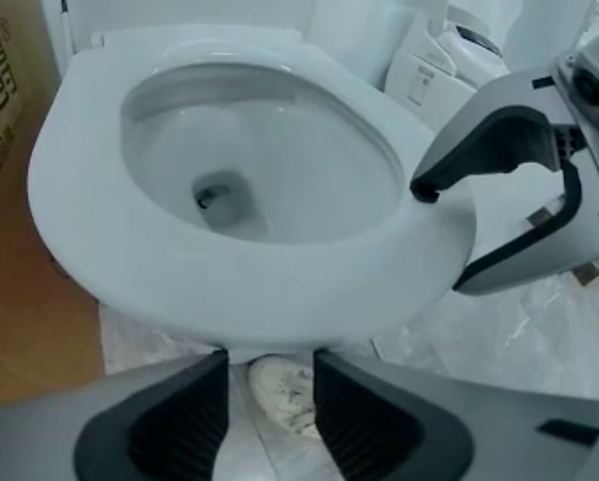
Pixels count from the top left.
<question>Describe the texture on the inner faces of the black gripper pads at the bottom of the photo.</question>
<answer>Ridged, with parallel grooves</answer>
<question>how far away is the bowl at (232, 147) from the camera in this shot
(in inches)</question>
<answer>16.3 inches</answer>
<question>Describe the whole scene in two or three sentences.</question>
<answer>A white toilet with its seat down and its bowl open fills most of the view, with a dark spot at the drain. Grey and black gripper jaws reach in from the bottom, and another grey and black gripper is at the right edge of the seat. The floor is pale and marble-like, with a brown cardboard surface on the left and a white bin-like object in the back right.</answer>
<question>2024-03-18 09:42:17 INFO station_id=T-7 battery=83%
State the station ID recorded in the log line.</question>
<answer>T-7</answer>
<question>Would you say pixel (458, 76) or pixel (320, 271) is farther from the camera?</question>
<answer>Pixel (458, 76)</answer>
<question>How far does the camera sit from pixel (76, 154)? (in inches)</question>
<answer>4.9 inches</answer>
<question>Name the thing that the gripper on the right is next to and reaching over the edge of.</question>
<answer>The toilet seat</answer>
